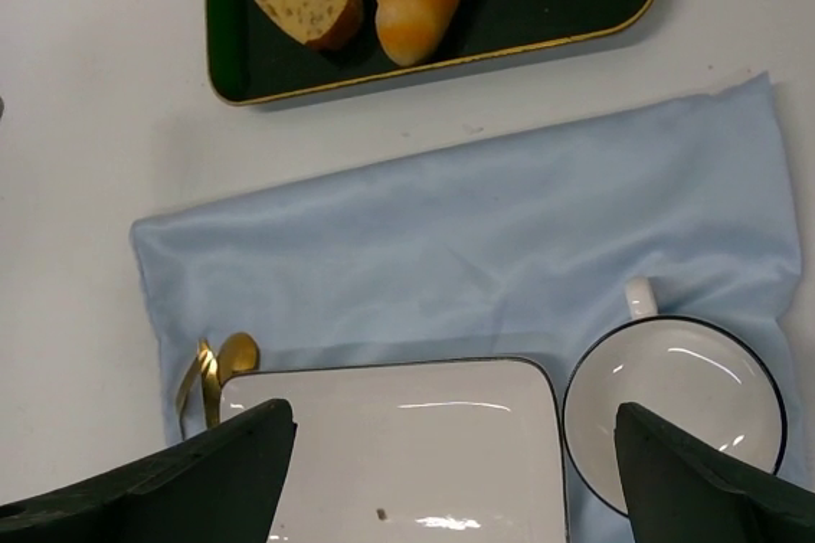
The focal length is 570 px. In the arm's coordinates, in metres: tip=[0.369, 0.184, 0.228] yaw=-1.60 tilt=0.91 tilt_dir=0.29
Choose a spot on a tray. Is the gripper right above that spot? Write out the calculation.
Tray: pixel (257, 65)
Going straight down, the gripper lands at: (578, 372)
Gap right in the picture ≈ -0.244 m
Gap up in the picture ≈ 0.217 m
Picture right, in the arm's axes = (cos(yaw), sin(yaw)) = (cos(-1.60), sin(-1.60)) = (-0.029, -1.000)
Picture up, in the arm's axes = (-sin(yaw), cos(yaw)) = (1.000, -0.029)
Move = gap right × picture right + gap up × picture up = -0.244 × (-0.029, -1.000) + 0.217 × (1.000, -0.029) = (0.224, 0.238) m
New position = tip + move = (0.369, 0.184) + (0.224, 0.238) = (0.593, 0.422) m
Length of the move = √(0.224² + 0.238²) = 0.327 m
Lined up (within 0.02 m)? 0.327 ≥ 0.02, so no
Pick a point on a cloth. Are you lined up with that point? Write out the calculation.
Cloth: pixel (497, 245)
Going straight down, the gripper lands at: (578, 372)
Gap right in the picture ≈ -0.060 m
Gap up in the picture ≈ 0.074 m
Picture right, in the arm's axes = (cos(yaw), sin(yaw)) = (cos(-1.60), sin(-1.60)) = (-0.029, -1.000)
Picture up, in the arm's axes = (-sin(yaw), cos(yaw)) = (1.000, -0.029)
Move = gap right × picture right + gap up × picture up = -0.060 × (-0.029, -1.000) + 0.074 × (1.000, -0.029) = (0.076, 0.058) m
New position = tip + move = (0.369, 0.184) + (0.076, 0.058) = (0.445, 0.242) m
Length of the move = √(0.076² + 0.058²) = 0.096 m
Lined up (within 0.02 m)? 0.096 ≥ 0.02, so no
